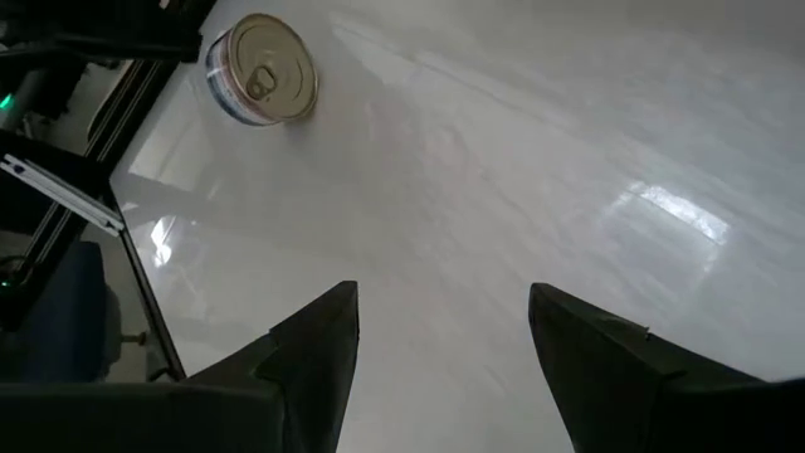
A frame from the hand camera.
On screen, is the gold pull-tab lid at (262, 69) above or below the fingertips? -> above
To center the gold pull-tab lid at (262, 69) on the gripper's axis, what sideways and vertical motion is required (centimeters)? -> 13 to the left / 6 up
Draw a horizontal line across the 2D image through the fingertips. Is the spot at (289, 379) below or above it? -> below
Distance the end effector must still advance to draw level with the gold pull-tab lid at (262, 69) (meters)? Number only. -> 0.25
